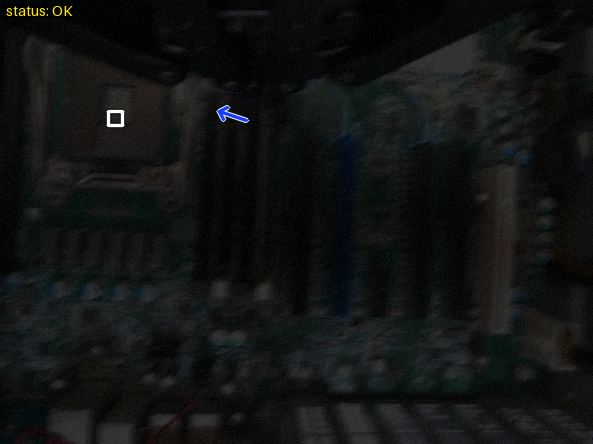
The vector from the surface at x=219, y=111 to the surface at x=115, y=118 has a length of 5.1 cm.
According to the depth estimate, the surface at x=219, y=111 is 18.3 cm from the camera.
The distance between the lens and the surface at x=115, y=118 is 17.9 cm.
